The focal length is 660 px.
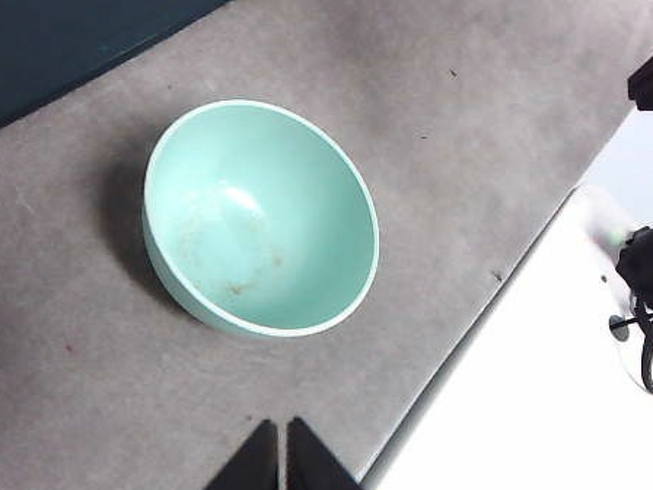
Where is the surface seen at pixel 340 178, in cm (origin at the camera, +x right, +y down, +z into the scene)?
(0.7, -3.5, 35.1)

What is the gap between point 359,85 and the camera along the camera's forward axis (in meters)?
0.46

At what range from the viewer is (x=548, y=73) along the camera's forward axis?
57.5cm

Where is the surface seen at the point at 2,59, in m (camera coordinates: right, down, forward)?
(-0.162, -0.093, 0.328)

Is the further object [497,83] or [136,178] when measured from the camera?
[497,83]

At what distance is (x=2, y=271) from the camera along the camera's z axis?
0.29 meters

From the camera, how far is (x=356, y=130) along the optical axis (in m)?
0.44

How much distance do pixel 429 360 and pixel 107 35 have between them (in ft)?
0.85

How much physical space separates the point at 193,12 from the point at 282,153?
0.12m

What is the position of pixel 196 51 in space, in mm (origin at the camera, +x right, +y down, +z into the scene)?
(-78, -115, 398)

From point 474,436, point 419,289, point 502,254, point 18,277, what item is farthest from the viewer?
point 502,254

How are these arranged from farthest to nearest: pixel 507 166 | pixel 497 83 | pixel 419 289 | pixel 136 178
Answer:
pixel 497 83, pixel 507 166, pixel 419 289, pixel 136 178

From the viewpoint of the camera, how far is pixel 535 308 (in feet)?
1.49

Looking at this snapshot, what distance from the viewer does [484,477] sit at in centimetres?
37.9

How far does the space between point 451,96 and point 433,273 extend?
150 millimetres

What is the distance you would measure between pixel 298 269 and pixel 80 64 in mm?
158

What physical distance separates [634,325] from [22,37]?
43.9cm

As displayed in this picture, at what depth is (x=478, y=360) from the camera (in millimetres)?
412

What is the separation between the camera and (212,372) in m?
0.32

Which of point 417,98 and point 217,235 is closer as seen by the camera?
point 217,235

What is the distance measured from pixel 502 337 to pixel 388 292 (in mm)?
86

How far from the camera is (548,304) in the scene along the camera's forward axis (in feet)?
1.52

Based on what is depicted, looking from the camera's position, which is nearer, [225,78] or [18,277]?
[18,277]
